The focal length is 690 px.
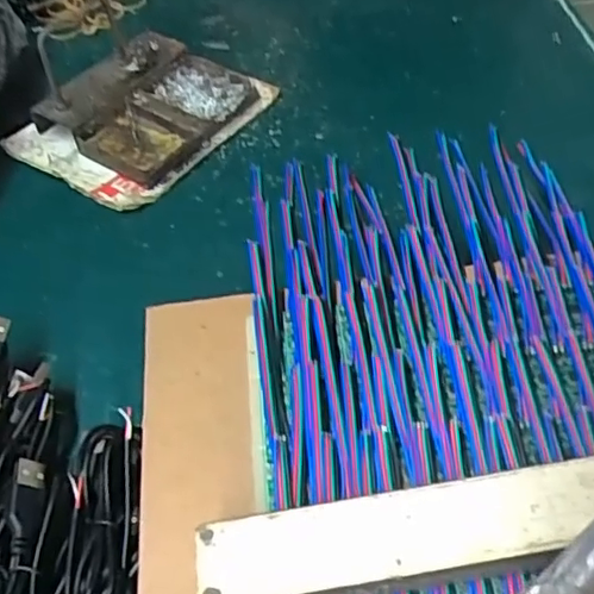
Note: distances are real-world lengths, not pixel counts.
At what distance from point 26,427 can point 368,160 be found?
0.250 m

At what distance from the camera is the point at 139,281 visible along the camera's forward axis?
14.65 inches

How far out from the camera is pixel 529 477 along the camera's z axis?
228 millimetres

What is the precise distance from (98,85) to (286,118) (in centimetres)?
12.6

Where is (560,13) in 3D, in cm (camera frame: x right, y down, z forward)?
(20.0, -21.5, 52.6)

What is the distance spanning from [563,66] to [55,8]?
40.2 centimetres

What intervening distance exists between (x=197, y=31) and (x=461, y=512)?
43.3 cm

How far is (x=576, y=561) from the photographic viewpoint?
0.587ft

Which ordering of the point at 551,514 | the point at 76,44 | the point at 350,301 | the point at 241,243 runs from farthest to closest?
the point at 76,44 > the point at 241,243 > the point at 350,301 > the point at 551,514

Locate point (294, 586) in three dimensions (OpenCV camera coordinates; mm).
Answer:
(-1, 88, 211)

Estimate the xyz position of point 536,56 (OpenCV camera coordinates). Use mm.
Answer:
(178, -179, 516)

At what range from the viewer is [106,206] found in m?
0.412

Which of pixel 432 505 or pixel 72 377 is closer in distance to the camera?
pixel 432 505

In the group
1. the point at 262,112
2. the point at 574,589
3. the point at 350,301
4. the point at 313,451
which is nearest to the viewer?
the point at 574,589

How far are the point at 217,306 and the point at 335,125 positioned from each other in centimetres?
19.0

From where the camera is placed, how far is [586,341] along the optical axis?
0.951ft

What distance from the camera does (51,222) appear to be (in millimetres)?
404

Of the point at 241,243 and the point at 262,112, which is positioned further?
the point at 262,112

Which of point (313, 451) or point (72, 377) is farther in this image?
point (72, 377)

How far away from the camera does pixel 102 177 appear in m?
0.425

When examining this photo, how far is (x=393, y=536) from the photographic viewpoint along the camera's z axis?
8.60 inches

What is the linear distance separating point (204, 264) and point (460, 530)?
0.209 meters

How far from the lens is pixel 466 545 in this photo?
21.5 cm
